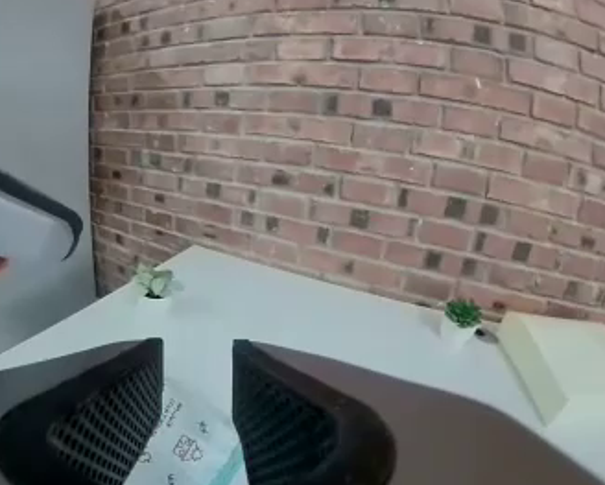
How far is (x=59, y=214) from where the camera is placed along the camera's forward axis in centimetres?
11.3

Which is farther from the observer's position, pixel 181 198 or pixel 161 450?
pixel 181 198

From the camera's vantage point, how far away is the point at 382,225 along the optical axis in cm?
64.8

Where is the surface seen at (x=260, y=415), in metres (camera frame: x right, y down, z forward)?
(-0.011, 0.063, 0.096)

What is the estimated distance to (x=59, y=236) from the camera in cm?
10.6

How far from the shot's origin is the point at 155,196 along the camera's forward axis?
2.416ft

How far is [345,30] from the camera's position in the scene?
521mm

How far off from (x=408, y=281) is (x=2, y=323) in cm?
107.3

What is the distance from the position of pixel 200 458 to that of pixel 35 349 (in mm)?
292

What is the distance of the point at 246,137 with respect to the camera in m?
0.63

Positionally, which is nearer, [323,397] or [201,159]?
[323,397]

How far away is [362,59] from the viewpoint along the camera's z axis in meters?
0.54

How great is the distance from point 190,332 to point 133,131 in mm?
629

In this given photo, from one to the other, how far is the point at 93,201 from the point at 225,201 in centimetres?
55.9

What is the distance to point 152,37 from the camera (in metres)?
0.57

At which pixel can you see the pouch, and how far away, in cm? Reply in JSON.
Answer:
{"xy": [190, 456], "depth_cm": 24.0}

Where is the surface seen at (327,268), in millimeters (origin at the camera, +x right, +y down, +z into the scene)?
(60, 62, 704)

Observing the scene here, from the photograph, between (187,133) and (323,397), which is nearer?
(323,397)
